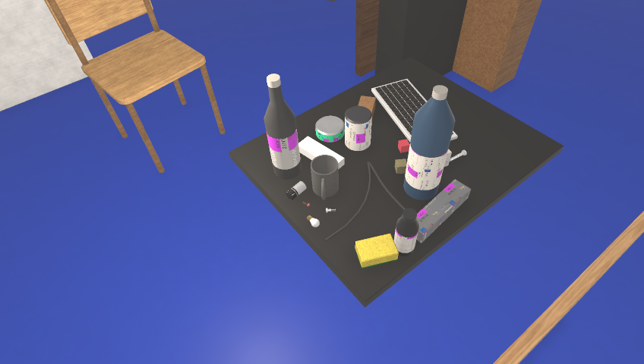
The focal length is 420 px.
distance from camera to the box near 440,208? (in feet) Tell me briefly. That's 3 feet.
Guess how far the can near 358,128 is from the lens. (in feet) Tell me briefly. Approximately 4 feet.
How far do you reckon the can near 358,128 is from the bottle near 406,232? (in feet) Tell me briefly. Roughly 1 foot.
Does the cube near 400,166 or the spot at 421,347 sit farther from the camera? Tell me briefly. The spot at 421,347 is further away.
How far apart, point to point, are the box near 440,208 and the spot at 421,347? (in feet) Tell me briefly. 2 feet
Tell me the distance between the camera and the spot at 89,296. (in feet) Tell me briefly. I'd estimate 6 feet.
